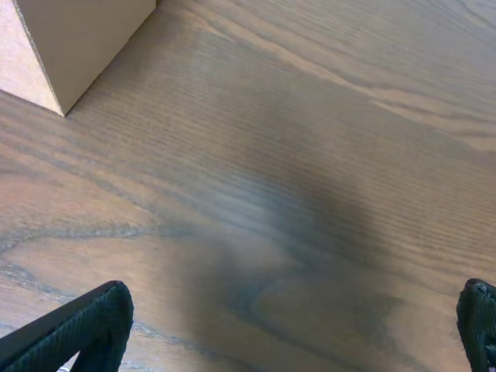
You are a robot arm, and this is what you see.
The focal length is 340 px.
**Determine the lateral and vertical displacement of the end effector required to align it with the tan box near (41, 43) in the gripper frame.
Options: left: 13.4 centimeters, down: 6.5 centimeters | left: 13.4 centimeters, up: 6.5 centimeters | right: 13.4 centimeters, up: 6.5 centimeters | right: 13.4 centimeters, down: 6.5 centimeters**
left: 13.4 centimeters, up: 6.5 centimeters

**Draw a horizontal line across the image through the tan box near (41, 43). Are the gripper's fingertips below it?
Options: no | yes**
yes

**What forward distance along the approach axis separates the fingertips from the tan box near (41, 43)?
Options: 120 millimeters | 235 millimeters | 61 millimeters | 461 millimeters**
120 millimeters

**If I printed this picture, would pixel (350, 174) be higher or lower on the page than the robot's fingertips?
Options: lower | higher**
higher

